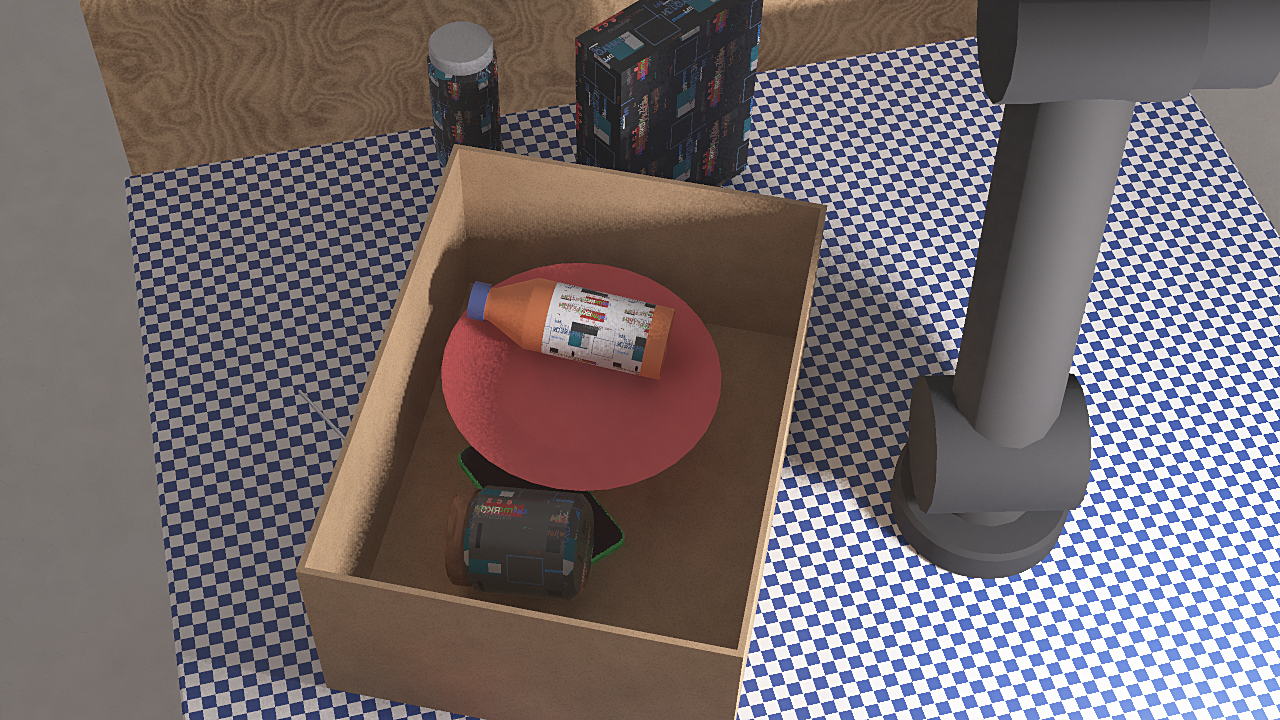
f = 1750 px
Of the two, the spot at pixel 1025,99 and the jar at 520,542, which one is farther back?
jar at 520,542

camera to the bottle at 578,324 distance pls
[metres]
1.3

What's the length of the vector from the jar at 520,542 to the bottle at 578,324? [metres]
0.2

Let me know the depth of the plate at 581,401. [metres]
1.4

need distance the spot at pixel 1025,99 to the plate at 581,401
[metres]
0.5

